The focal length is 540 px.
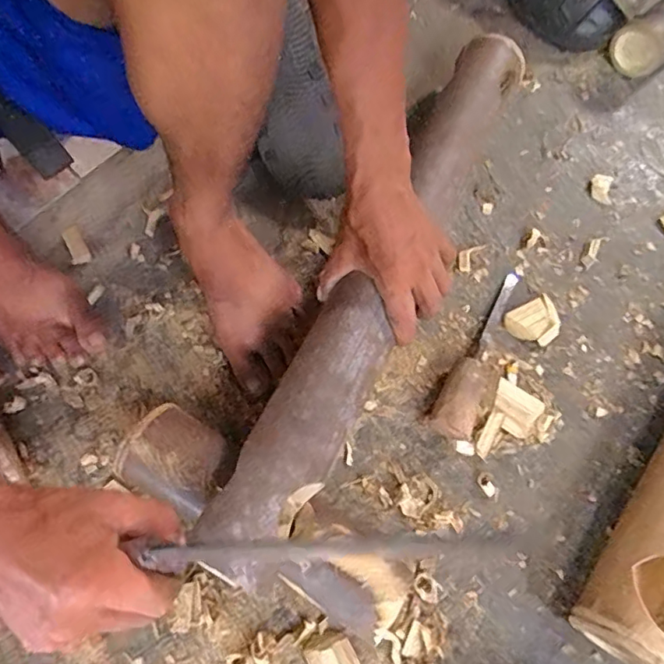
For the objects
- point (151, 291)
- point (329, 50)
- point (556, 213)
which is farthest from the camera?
point (556, 213)

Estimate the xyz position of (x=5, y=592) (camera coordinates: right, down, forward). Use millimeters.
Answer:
(-179, 143, 295)

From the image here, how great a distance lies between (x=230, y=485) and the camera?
43.6 cm

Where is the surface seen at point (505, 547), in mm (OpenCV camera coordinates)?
(170, 211, 526)

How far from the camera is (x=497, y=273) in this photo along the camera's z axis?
24.77 inches

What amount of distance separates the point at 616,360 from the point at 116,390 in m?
0.542

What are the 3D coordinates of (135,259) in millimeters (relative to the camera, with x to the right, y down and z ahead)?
(-222, -83, 610)

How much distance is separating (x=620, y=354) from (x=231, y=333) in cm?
42.9

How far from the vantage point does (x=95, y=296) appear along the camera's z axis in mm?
587

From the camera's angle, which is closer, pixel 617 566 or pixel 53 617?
pixel 53 617

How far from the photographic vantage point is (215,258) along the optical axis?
20.74 inches

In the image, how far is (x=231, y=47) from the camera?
30.2cm

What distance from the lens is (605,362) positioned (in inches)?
23.41

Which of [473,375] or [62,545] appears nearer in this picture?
[62,545]

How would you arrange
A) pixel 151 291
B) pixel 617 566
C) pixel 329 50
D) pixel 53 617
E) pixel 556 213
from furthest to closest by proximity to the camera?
1. pixel 556 213
2. pixel 151 291
3. pixel 617 566
4. pixel 329 50
5. pixel 53 617

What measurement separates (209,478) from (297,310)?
200mm

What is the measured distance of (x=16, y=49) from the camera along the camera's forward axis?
380mm

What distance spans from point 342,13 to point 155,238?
1.068 feet

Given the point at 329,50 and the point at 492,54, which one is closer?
the point at 329,50

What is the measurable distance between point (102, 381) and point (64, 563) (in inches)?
11.64

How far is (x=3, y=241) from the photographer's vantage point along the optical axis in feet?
1.692

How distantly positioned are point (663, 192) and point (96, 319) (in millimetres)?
706

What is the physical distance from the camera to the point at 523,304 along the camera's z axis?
609 millimetres
